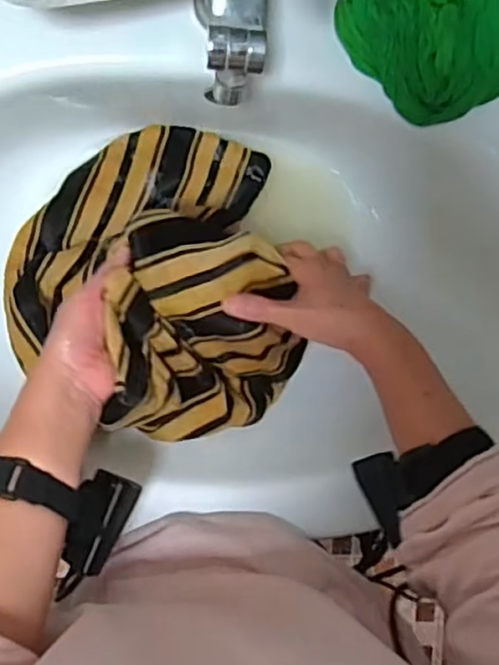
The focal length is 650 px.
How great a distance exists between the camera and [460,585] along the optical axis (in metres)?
0.400

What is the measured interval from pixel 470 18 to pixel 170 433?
41.1cm

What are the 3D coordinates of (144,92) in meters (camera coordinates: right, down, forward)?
(-0.102, -0.231, 0.628)

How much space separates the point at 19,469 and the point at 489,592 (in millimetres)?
300

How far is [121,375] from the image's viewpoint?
18.89 inches

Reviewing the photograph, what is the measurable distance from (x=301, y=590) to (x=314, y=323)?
0.631ft

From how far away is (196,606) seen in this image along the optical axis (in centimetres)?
39.4

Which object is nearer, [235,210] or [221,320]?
[221,320]

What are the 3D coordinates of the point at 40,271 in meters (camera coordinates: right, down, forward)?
(-0.191, -0.056, 0.589)

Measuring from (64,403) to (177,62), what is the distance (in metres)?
0.337

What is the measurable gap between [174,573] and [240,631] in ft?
0.428

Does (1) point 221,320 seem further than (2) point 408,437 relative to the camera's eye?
Yes

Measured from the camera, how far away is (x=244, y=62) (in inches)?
17.66

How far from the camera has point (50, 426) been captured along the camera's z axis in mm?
441

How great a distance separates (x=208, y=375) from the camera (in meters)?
0.552

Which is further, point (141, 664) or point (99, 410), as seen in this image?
point (99, 410)

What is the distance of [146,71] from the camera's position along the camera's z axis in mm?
611

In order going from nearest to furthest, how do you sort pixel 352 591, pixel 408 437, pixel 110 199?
pixel 408 437, pixel 352 591, pixel 110 199

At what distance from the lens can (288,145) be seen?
66.6 cm

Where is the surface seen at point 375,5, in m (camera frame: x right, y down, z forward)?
(0.093, -0.244, 0.494)

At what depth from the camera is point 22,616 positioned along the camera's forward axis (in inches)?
15.25

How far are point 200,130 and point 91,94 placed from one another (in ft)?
0.361

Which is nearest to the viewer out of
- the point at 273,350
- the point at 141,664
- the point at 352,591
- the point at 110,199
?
the point at 141,664
